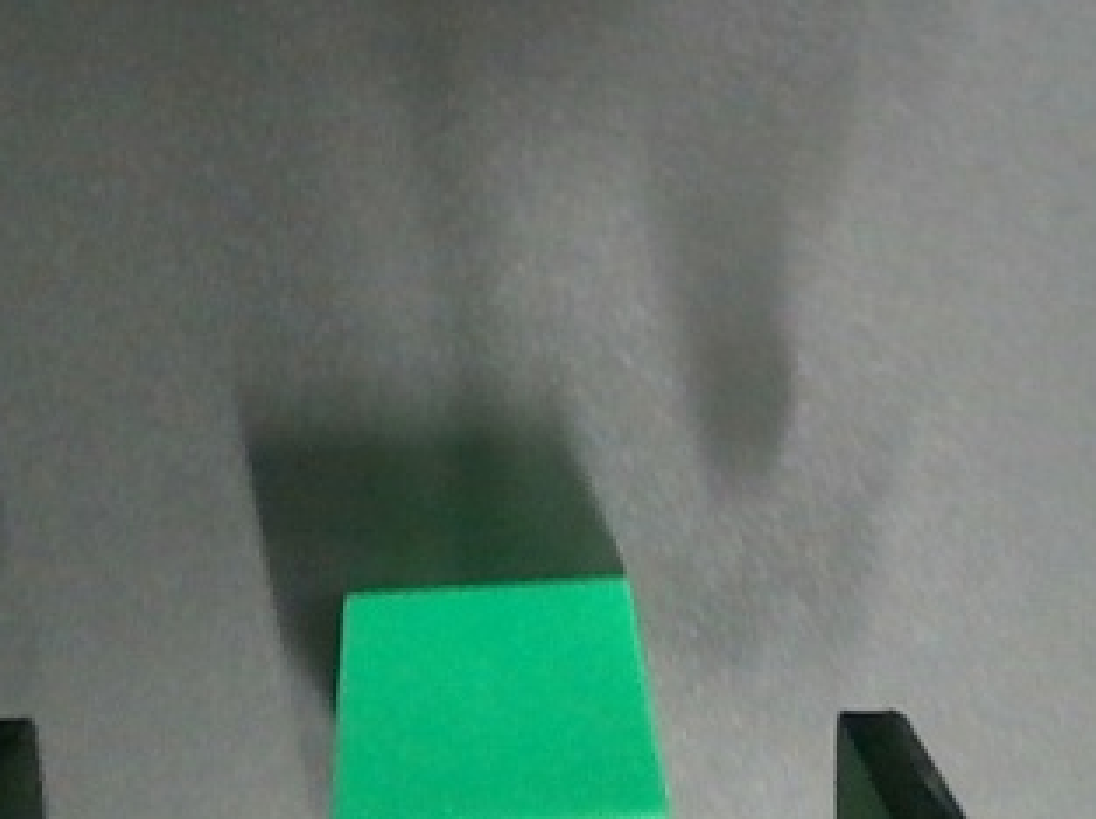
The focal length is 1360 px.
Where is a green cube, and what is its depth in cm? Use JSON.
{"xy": [498, 785], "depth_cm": 13.9}
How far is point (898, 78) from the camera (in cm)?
13.3
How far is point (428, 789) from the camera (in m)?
0.14
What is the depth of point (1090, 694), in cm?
18.2
